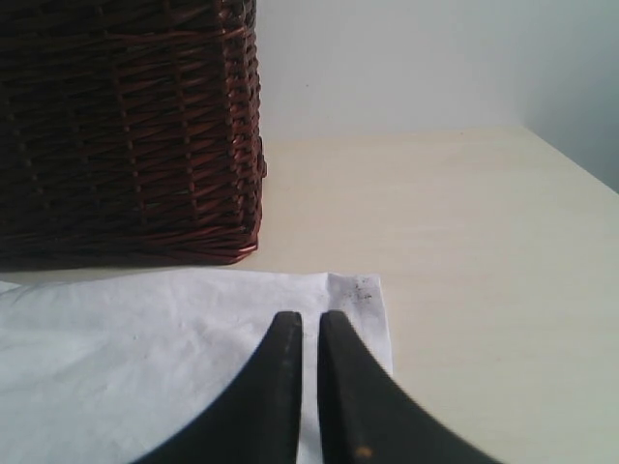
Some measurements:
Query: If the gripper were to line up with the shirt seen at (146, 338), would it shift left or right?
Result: Left, as far as I can tell.
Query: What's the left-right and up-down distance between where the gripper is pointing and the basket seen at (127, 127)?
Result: The move is 13.9 cm left and 0.4 cm up.
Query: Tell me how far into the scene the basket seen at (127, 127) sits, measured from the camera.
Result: Roughly 37.7 cm from the viewpoint.
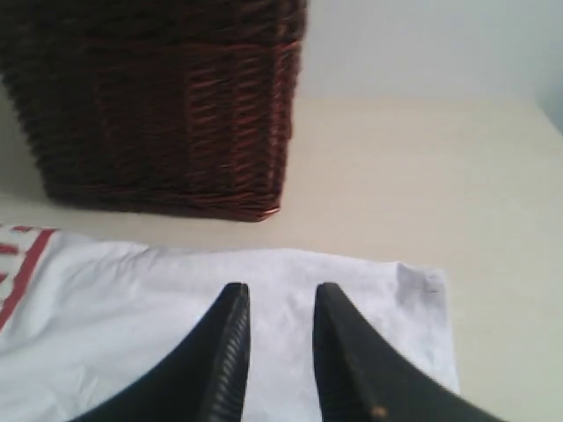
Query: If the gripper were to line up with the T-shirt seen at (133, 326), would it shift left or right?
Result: Left, as far as I can tell.
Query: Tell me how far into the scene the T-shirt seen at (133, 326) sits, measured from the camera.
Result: Roughly 39.7 cm from the viewpoint.
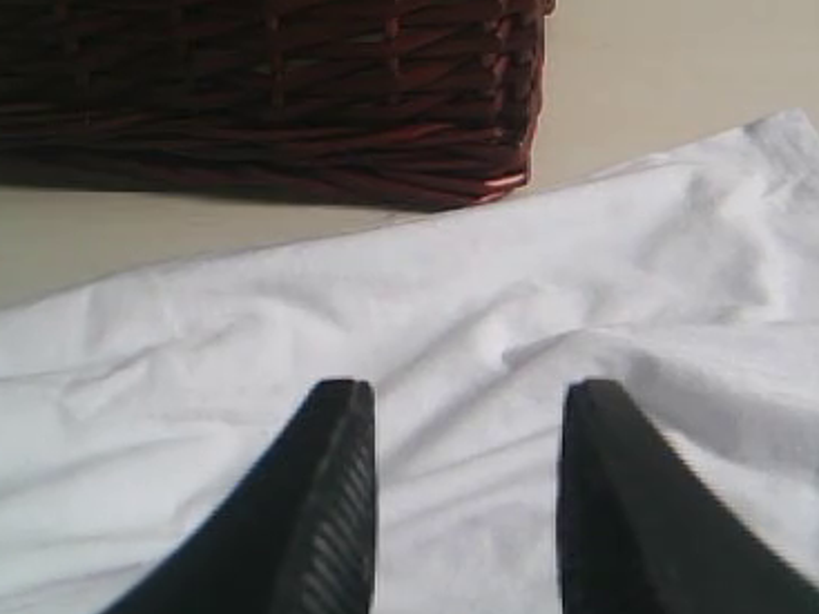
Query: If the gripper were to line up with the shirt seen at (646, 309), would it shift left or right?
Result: Right, as far as I can tell.
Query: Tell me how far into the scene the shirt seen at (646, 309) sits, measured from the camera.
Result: Roughly 38.7 cm from the viewpoint.
